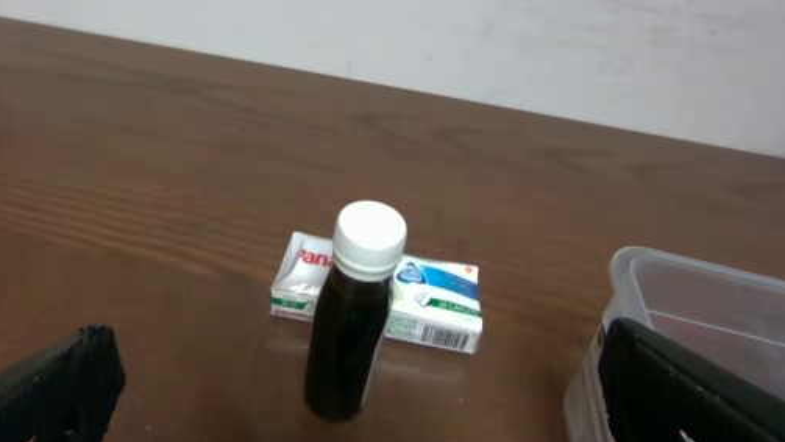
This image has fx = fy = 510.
TCP to the Panadol box at (x=436, y=316) along tool axis	0.15 m
left/right shift for the container at (x=759, y=322)	0.20 m to the right
end effector to the container at (x=759, y=322) axial	0.12 m
fingers to the white cap at (x=370, y=228) forward along the gripper's pointing direction	0.11 m
left/right shift for the Panadol box at (x=436, y=316)	0.05 m to the right
